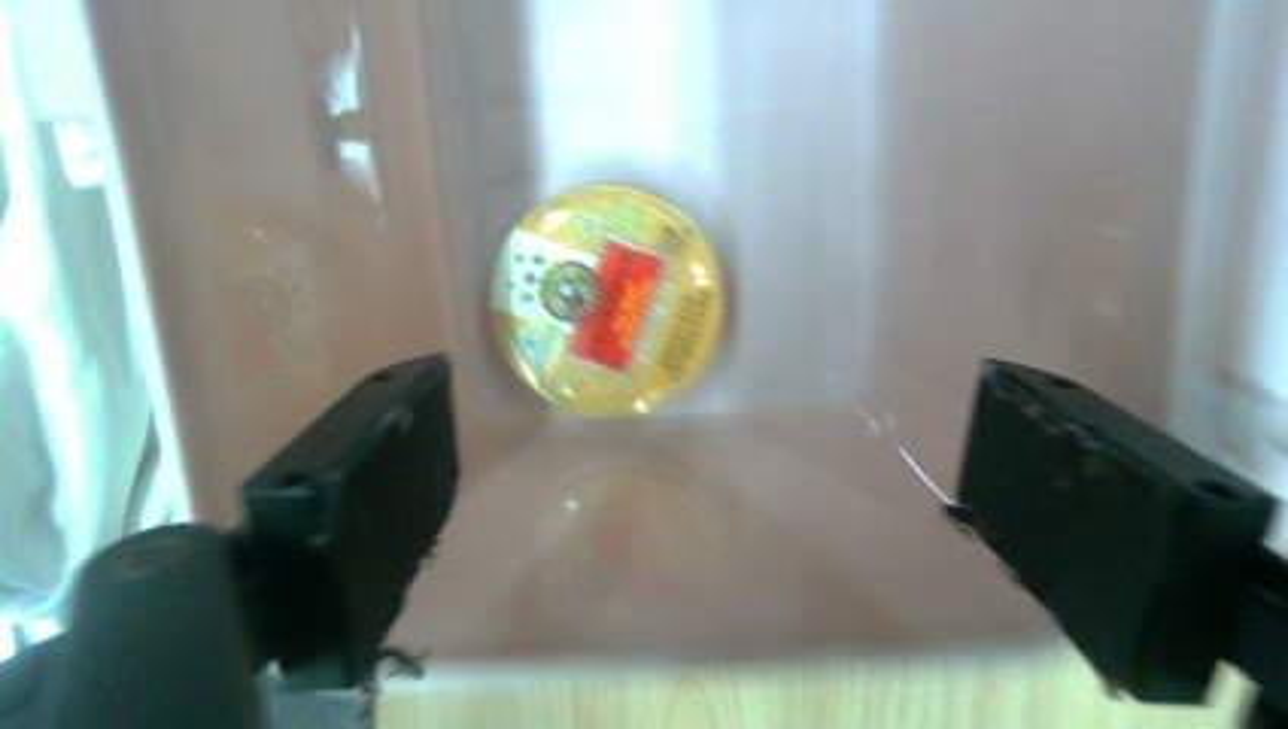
The tin measures 72 mm across.
From where the picture was taken, the tin is about 205 mm away.
